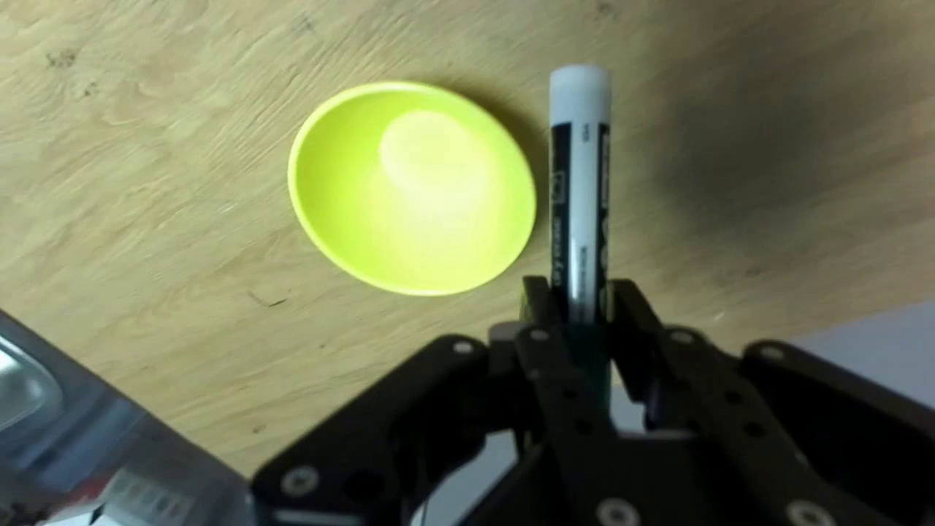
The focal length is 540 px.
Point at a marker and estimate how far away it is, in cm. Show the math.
Position in the image: (579, 82)
Edges: (579, 64), (579, 323)
Apparent span = 323 − 64 = 259 px
True span ≈ 7.2 cm
Distance = focal length × true span / apparent span = 540 × 7.2 / 259 = 15.0 cm
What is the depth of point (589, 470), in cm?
7.7
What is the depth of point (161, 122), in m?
0.433
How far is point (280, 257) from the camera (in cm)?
51.3
